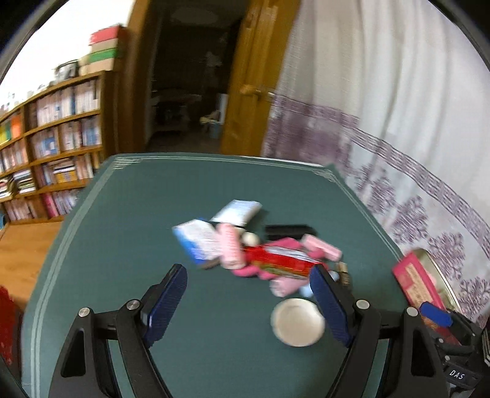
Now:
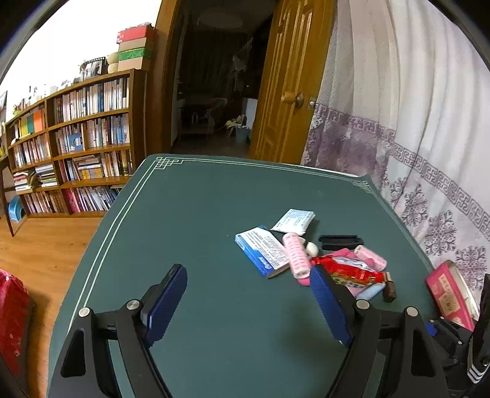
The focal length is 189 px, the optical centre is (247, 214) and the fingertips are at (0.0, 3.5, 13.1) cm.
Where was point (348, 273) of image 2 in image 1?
[284, 263]
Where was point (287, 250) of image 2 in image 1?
[222, 240]
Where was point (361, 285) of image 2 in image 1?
[302, 276]
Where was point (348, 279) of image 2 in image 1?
[287, 270]
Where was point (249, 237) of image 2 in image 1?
[184, 229]
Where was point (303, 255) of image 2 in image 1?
[235, 245]
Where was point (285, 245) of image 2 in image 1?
[220, 235]
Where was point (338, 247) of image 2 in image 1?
[281, 237]
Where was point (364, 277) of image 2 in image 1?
[304, 268]
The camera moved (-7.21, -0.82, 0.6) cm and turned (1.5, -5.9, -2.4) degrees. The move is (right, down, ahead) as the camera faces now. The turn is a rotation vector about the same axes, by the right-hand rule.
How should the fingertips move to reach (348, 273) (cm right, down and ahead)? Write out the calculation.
Match in image 1: (284, 263)
Lens distortion: too large to triangulate
Depth ≈ 22.2 cm
Right of the camera ≈ 13.8 cm
Down from the camera ≈ 8.0 cm
From the fingertips = (right, down, depth) − fingertips = (13.8, 8.0, 22.2) − (0.0, 3.5, 13.1) = (13.8, 4.5, 9.1) cm
Between the fingers? no
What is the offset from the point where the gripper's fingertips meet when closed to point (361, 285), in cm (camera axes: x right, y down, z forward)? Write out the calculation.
Match in image 1: (302, 276)
Lens distortion: too large to triangulate
Depth ≈ 22.3 cm
Right of the camera ≈ 16.4 cm
Down from the camera ≈ 10.2 cm
From the fingertips = (right, down, depth) − fingertips = (16.4, 10.2, 22.3) − (0.0, 3.5, 13.1) = (16.4, 6.7, 9.2) cm
Between the fingers? no
